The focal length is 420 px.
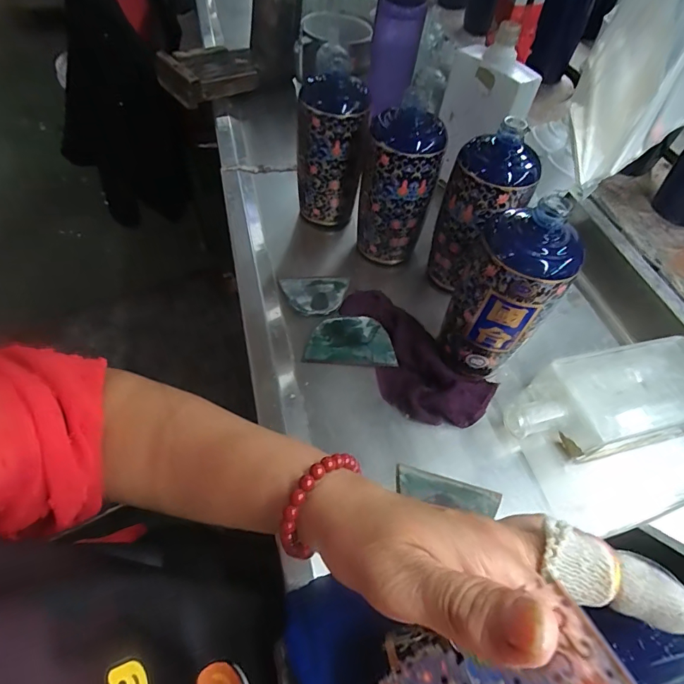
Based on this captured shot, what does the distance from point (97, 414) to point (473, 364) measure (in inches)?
12.76

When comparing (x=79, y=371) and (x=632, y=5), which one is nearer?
(x=79, y=371)

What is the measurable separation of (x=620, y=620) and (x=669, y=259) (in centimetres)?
49.8

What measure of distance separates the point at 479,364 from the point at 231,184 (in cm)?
43.5

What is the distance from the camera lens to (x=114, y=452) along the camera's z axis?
0.261m

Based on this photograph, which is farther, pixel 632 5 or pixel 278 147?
pixel 278 147

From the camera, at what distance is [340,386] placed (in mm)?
430

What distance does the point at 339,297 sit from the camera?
1.590ft

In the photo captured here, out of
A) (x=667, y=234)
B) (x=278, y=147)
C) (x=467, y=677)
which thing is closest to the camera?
(x=467, y=677)

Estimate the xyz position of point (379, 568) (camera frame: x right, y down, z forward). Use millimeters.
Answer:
(14, 88, 164)

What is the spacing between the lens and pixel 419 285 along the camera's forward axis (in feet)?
1.838

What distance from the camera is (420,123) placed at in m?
0.420

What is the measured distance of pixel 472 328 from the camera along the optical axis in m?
0.386

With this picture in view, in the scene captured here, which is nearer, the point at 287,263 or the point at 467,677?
the point at 467,677

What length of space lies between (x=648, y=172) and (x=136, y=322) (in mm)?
1184

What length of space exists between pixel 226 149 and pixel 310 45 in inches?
10.75

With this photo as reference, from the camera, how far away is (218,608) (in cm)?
29.1

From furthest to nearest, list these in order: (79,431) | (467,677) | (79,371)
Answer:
(79,371) > (79,431) > (467,677)

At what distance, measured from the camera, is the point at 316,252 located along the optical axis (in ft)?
1.936

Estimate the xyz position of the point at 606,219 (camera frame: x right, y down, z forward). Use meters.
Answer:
(0.364, -0.168, 0.580)

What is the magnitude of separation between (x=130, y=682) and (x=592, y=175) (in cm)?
51.6

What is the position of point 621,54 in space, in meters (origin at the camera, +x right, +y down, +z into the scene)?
(0.236, -0.242, 0.356)

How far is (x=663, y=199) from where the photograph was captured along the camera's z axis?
600mm
